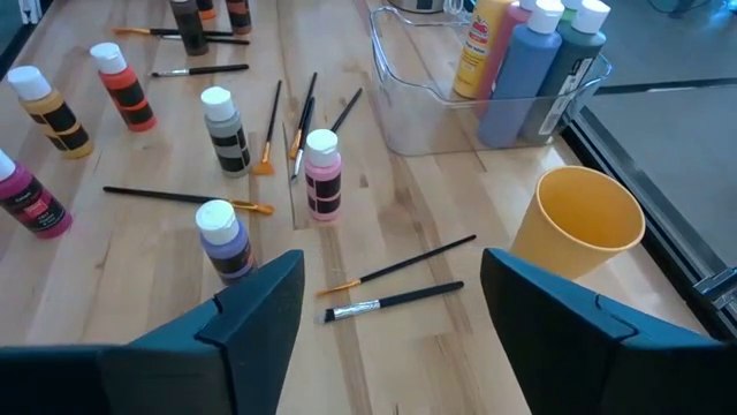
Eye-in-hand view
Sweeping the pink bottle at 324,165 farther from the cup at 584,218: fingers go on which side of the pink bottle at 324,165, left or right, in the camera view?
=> right
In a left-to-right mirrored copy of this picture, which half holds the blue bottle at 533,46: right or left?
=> left
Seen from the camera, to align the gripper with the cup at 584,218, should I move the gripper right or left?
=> right
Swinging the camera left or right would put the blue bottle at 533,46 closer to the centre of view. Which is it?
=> right
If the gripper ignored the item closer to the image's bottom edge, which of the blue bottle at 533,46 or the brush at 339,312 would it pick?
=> the blue bottle
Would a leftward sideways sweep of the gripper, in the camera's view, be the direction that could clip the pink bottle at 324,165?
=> yes
